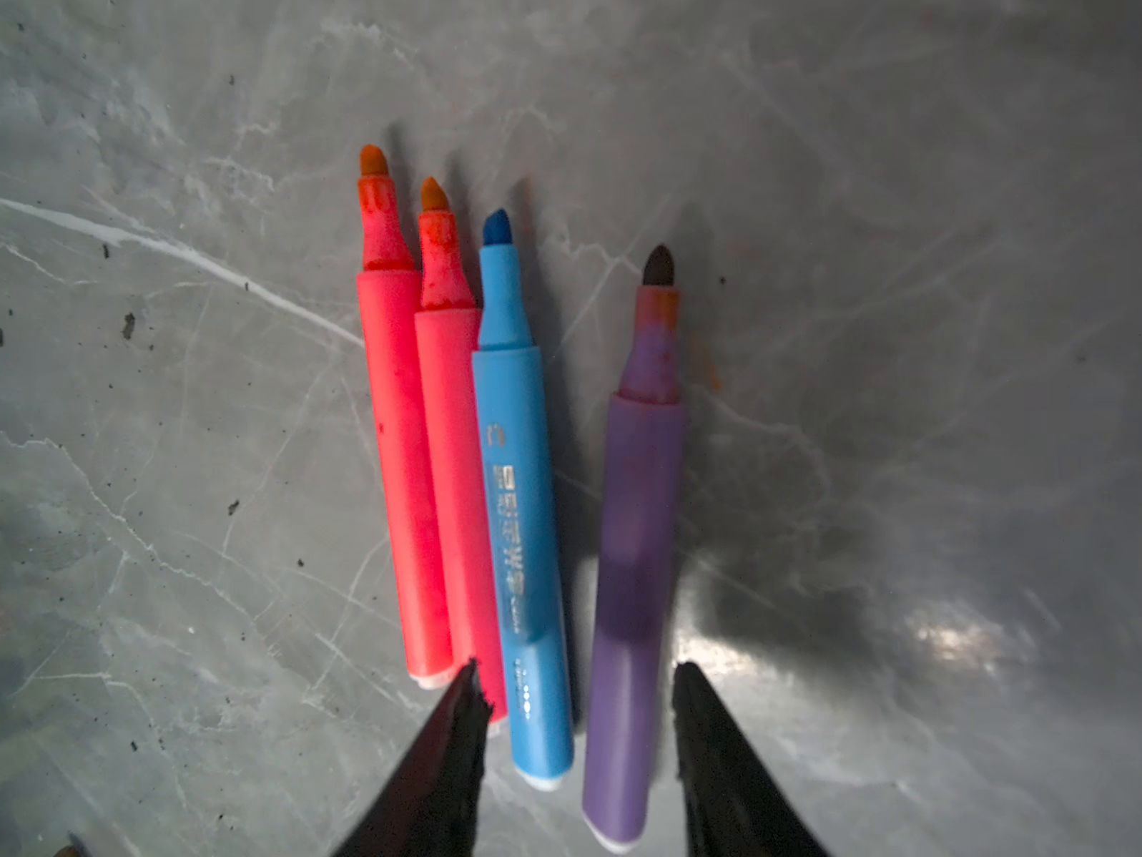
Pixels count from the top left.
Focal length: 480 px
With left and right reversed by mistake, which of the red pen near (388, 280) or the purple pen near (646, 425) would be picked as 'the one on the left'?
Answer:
The purple pen
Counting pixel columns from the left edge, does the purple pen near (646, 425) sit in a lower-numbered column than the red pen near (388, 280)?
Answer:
No
